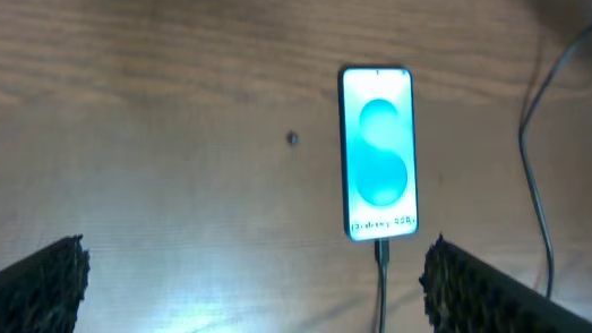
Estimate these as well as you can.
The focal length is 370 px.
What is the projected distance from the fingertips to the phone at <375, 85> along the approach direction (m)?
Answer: Approximately 0.257 metres
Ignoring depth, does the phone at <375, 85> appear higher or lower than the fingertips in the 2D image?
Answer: Higher
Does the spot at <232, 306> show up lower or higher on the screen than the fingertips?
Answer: Lower
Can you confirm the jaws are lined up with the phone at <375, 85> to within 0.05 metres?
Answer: No
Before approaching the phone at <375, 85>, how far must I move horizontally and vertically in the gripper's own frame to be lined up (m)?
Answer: 0.109 metres to the right, then 0.042 metres down
